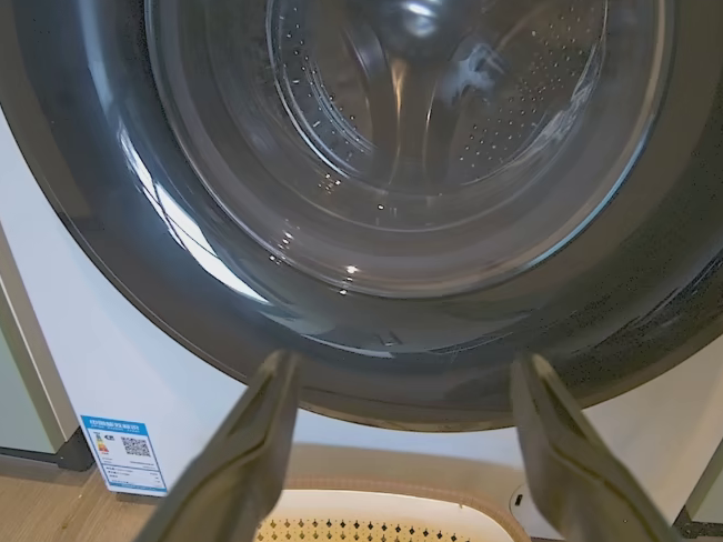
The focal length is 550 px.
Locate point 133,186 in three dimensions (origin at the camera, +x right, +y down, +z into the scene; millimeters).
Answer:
(-150, -56, 376)

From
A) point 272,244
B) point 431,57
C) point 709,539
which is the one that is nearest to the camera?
point 431,57

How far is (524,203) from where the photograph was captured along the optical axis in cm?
36.0

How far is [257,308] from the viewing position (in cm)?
40.5

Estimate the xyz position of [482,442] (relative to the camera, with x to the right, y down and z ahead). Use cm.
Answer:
(10.9, 15.4, 47.5)

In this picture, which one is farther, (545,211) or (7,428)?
(7,428)

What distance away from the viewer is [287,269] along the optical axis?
40.3 cm

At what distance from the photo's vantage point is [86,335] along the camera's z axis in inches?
18.98

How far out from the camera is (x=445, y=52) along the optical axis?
1.090ft

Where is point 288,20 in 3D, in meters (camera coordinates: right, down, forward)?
(-0.043, -0.151, 0.338)

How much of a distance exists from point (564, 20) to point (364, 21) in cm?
11.7

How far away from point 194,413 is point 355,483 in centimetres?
16.4

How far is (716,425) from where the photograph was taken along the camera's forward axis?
0.427m

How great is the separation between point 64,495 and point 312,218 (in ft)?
1.634

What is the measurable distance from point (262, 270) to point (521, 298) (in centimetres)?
18.4

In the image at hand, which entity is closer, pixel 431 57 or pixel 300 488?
pixel 431 57

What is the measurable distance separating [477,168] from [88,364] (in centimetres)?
38.0

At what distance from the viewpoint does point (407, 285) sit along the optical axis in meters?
0.389

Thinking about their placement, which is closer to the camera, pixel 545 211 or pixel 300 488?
pixel 545 211

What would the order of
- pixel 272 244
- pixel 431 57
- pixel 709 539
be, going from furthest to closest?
pixel 709 539 > pixel 272 244 > pixel 431 57

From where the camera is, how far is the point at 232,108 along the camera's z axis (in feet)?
1.215

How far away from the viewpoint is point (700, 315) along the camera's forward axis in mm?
322
